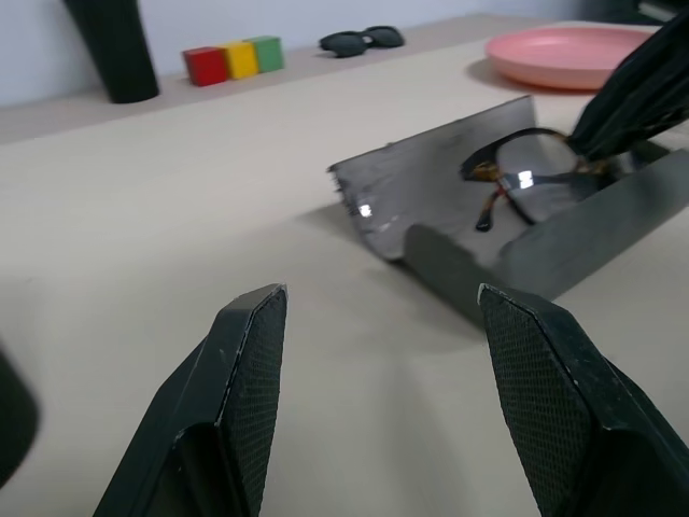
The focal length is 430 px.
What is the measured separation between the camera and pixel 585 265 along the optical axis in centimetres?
17.2

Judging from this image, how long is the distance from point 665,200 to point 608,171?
1.18 inches

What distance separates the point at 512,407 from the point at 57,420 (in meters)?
0.146

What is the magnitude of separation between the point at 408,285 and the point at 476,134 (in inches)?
4.68

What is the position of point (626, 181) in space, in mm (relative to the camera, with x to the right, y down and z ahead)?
(118, -33, 178)

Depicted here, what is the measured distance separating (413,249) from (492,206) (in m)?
0.072

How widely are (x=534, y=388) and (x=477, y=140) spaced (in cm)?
20.6

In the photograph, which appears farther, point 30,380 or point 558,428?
point 30,380

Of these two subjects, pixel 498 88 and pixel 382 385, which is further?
pixel 498 88

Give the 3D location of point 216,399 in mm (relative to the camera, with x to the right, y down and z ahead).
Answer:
(-19, 20, 62)

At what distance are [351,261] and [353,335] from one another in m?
0.051

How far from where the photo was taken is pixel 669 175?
0.626ft

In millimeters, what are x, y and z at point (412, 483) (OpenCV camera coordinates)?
(18, 60, 113)

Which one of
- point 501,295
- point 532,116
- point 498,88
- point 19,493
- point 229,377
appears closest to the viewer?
point 229,377

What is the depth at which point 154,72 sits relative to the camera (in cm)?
50.6

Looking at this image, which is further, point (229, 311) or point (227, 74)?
point (227, 74)

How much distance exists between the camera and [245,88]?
1.654ft

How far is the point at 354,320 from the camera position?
172 mm

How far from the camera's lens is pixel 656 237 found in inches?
7.94

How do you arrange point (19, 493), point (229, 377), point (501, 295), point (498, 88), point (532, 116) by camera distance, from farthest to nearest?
point (498, 88)
point (532, 116)
point (19, 493)
point (501, 295)
point (229, 377)

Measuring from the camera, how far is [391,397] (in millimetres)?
139

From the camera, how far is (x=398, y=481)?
114mm

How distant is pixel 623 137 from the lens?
0.586 ft
